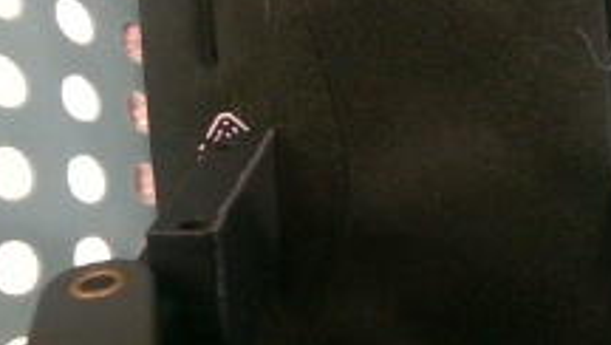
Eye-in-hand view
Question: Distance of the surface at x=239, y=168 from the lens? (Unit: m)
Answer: 0.087 meters

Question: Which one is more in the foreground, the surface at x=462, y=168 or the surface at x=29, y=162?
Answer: the surface at x=462, y=168

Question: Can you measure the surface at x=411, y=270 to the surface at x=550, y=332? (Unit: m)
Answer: 0.021 meters

